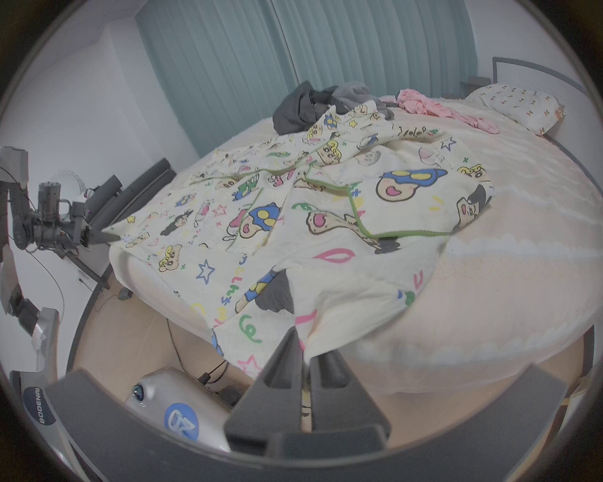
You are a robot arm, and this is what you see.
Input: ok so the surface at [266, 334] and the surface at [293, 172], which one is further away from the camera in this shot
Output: The surface at [293, 172] is further.
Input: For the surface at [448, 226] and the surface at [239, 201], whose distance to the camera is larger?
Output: The more distant is the surface at [239, 201].
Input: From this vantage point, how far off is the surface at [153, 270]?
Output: Roughly 17.9 cm.
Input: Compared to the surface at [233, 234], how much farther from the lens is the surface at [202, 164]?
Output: About 39.4 cm.
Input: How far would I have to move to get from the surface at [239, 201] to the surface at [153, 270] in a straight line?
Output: The distance is about 15.9 cm.
